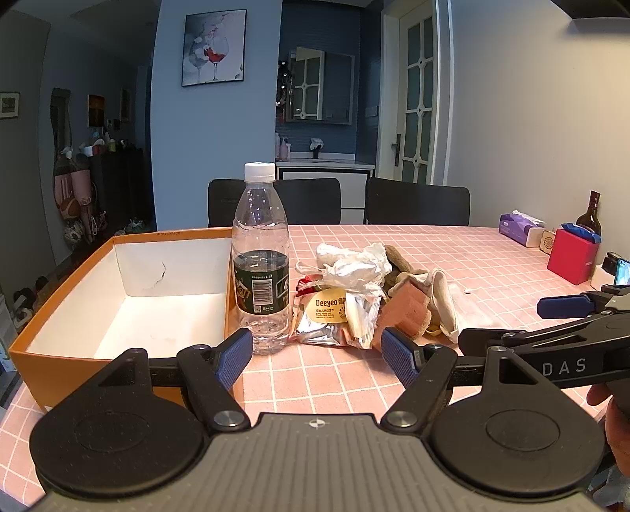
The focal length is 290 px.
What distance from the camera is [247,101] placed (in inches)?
69.58

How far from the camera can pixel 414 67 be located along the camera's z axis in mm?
1694

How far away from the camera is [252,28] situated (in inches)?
60.10

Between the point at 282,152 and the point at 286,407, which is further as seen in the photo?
the point at 282,152

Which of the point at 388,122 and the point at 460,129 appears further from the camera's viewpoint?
the point at 388,122

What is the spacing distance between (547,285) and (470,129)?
93.1 centimetres

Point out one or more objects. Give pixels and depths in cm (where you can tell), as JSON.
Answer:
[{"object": "dark glass bottle", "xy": [590, 214]}, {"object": "clear plastic water bottle", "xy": [260, 252]}, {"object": "white glazed door", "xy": [417, 98], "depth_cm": 173.4}, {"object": "open orange cardboard box", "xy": [71, 284], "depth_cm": 29.1}]

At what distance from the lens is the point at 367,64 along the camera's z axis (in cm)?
215.1

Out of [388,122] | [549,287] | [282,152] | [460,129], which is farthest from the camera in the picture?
[282,152]

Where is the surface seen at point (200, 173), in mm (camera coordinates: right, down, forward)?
(-854, -644, 1906)

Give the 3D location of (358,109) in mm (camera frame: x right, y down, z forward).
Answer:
(353, -1450, 2478)

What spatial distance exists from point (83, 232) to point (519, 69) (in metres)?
3.36

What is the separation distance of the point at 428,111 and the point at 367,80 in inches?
35.54

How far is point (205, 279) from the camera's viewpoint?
1.529 feet

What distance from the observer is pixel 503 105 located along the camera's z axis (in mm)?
935

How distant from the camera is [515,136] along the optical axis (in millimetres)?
908

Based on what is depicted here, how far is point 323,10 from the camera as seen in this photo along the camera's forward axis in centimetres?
202.4

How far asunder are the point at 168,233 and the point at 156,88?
1.86 metres
